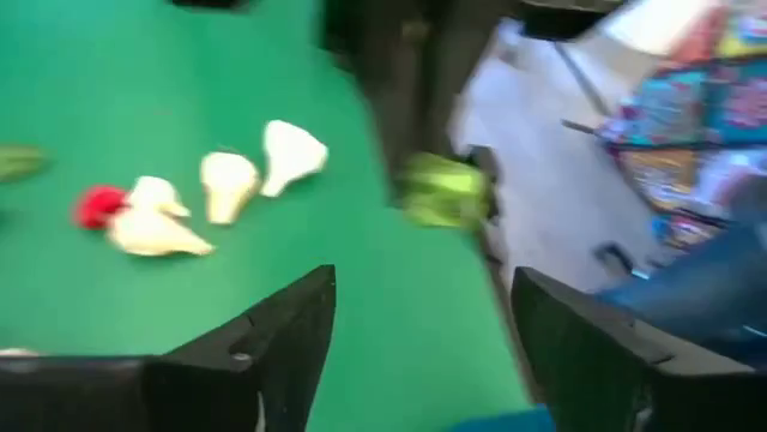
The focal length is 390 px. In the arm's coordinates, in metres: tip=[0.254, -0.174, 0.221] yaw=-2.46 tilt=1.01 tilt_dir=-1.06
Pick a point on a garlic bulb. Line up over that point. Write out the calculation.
Garlic bulb: pixel (296, 154)
Where the gripper would land: (320, 421)
Offset right in the picture ~ -0.053 m
Offset up in the picture ~ 0.222 m
Picture right, in the arm's axes = (cos(yaw), sin(yaw)) = (cos(-2.46), sin(-2.46)) = (-0.777, -0.630)
Picture up, in the arm's axes = (-sin(yaw), cos(yaw)) = (0.630, -0.777)
Move = offset right * picture right + offset up * picture up = -0.053 * (-0.777, -0.630) + 0.222 * (0.630, -0.777) = (0.181, -0.139) m
Goal = tip + move = (0.254, -0.174) + (0.181, -0.139) = (0.435, -0.313) m
Length of the move = sqrt(0.181**2 + (-0.139)**2) = 0.228 m
Lined up before the move (within 0.02 m)? 0.228 >= 0.02, so no
